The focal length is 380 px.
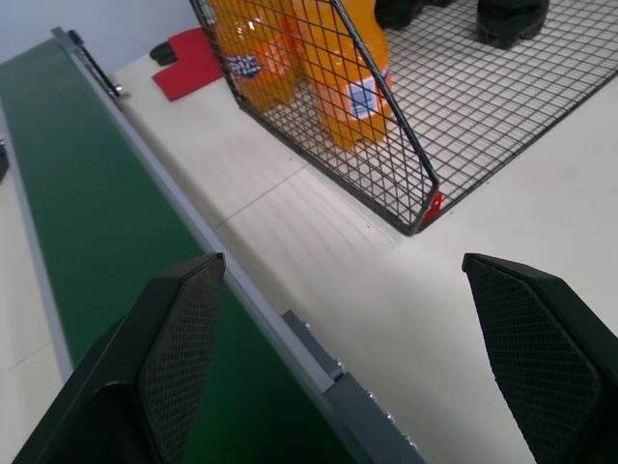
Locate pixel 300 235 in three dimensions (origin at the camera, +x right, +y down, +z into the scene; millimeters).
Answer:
(-7, 0, 283)

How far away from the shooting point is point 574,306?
69mm

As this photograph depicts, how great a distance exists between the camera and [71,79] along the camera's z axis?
1.259 feet

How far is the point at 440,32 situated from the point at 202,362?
427 mm

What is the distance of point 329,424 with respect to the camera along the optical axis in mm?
131

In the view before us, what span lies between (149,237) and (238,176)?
14.4 cm

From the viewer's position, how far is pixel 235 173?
0.34m

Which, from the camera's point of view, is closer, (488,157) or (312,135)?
(488,157)

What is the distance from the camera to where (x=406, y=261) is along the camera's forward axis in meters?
0.25

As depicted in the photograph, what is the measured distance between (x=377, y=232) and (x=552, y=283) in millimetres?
193

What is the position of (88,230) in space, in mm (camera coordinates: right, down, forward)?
(-131, -3, 226)

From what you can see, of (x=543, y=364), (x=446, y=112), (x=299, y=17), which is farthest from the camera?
(x=446, y=112)

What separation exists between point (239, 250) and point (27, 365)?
0.564 ft

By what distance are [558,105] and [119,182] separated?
0.33 meters

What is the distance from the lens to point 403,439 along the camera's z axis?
126 mm

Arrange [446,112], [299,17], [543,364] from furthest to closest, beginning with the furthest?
[446,112] → [299,17] → [543,364]

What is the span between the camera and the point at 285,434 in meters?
0.13

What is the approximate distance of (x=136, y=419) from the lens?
5.9 cm

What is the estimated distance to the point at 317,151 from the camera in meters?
0.34

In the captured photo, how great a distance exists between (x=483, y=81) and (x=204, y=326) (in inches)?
13.53

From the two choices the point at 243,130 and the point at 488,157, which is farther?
the point at 243,130

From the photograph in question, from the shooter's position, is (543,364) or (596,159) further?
(596,159)

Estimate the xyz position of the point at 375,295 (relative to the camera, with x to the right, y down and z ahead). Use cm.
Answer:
(4.1, 3.7, 23.9)
